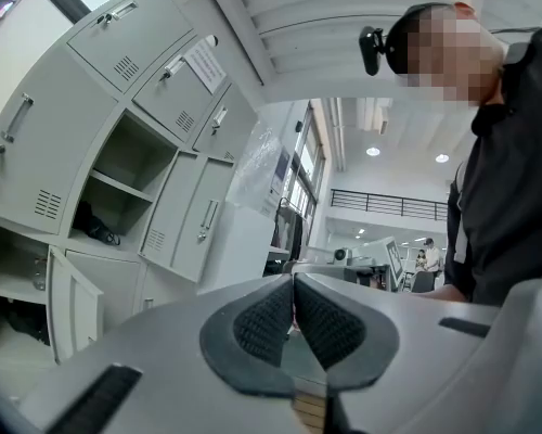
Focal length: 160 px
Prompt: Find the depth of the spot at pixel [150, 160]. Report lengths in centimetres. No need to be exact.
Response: 70

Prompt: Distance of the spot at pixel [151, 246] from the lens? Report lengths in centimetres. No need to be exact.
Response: 53

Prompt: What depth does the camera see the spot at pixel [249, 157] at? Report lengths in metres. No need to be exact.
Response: 1.09

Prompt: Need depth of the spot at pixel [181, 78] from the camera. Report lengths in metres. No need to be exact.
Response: 0.47

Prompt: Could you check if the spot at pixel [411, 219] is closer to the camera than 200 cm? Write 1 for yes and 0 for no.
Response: 0

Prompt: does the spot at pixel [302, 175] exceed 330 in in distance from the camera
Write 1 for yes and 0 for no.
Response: 0

